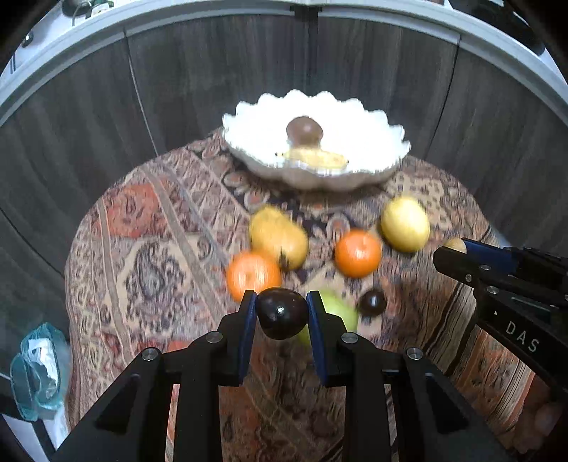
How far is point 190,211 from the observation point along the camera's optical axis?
0.861ft

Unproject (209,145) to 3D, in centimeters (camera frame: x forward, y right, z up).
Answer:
(36.1, -13.2, 17.6)

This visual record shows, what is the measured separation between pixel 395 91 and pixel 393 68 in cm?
5.6

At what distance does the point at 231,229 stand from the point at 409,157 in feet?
1.168

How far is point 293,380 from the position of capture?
151 mm

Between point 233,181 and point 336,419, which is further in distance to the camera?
point 233,181

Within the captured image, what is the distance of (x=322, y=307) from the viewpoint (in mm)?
102

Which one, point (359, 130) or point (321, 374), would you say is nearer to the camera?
point (321, 374)

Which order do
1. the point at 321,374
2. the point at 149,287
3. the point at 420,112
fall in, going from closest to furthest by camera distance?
the point at 321,374 → the point at 149,287 → the point at 420,112

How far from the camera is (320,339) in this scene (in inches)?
3.06

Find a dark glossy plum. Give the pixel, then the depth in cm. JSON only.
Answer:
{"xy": [282, 313], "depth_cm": 10.6}

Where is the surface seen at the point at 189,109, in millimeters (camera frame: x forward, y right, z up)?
(378, -198, 282)

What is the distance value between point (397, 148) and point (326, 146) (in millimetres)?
121

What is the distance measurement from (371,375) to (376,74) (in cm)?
53.4

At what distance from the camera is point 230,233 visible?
242mm

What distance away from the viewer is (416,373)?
5.1 centimetres

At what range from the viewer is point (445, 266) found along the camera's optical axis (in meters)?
0.117

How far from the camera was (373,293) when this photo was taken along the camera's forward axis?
0.570ft
